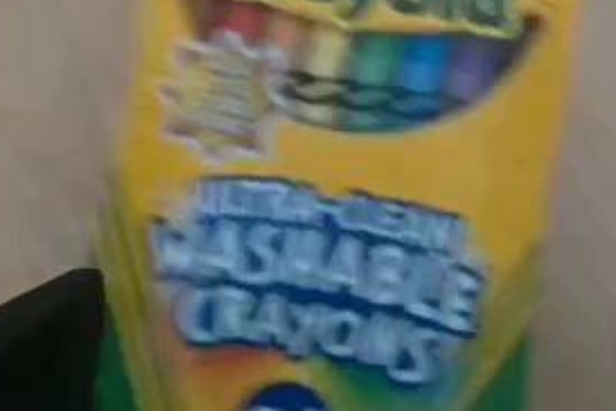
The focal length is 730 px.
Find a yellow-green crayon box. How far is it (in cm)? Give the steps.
Pixel: (319, 245)
Edge pixels: (109, 199), (536, 258)
Span in the image = sqrt((536 - 109)**2 + (258 - 199)**2) = 431 px
Actual span ~ 6.9 cm
Depth = focal length * actual span / span in the image = 730 * 6.9 / 431 = 11.7 cm
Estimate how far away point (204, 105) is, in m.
0.12
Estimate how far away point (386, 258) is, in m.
0.12
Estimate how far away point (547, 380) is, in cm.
13.6
